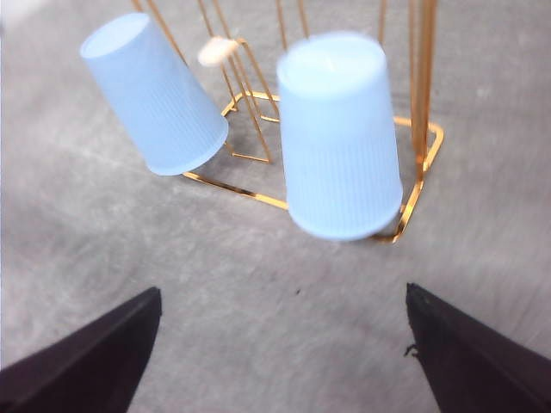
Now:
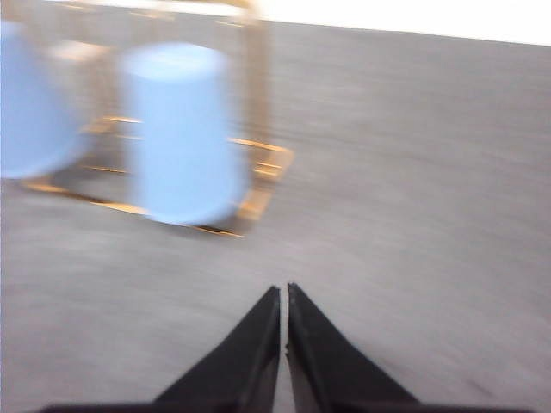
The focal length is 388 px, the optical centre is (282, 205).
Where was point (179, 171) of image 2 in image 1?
[338, 187]
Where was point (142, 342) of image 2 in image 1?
[299, 359]
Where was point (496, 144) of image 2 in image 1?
out of view
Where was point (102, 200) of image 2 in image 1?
[247, 191]
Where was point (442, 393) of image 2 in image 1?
out of view
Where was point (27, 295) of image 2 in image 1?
[188, 292]
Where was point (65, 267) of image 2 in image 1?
[219, 265]
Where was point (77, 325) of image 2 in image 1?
[235, 330]
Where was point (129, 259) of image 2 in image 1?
[278, 261]
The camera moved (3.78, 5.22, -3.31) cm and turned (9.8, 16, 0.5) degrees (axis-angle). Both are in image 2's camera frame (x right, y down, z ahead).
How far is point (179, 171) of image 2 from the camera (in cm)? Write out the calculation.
In image 1: (338, 187)
Lens distortion: small
With the camera's turn undone = (338, 187) rotated by (-9.8, -16, -0.5) degrees = (229, 254)
Disparity in y = 254 - 171 = 83 px
Pixels from centre = 254 - 205 = 49 px
Depth = (focal length * move down - pixels from centre * move ahead) / disparity = (388 * 5.22 - 49 * (-3.31)) / 83 = (2025.36 - (-162.19)) / 83 = 2187.55 / 83 = 26.4 cm
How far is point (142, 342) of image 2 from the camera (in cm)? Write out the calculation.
In image 1: (299, 359)
Lens distortion: small
With the camera's turn undone = (299, 359) rotated by (-9.8, -16, -0.5) degrees = (187, 449)
Disparity in y = 449 - 342 = 107 px
Pixels from centre = 449 - 205 = 244 px
Depth = (focal length * move down - pixels from centre * move ahead) / disparity = (388 * 5.22 - 244 * (-3.31)) / 107 = (2025.36 - (-807.64)) / 107 = 2833 / 107 = 26.5 cm
